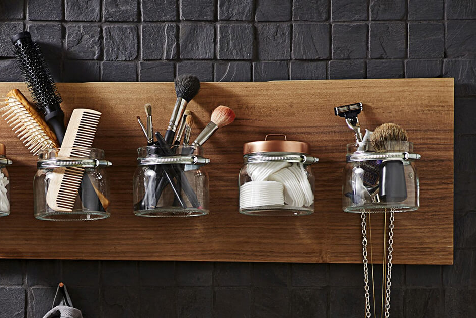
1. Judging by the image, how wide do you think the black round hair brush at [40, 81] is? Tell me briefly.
Looks like 3 cm.
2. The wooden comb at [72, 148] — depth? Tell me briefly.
The wooden comb at [72, 148] sits about 119 cm away.
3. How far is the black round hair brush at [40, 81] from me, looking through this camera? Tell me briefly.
It's about 122 cm away.
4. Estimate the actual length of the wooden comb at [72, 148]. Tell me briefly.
Looks like 13 cm.
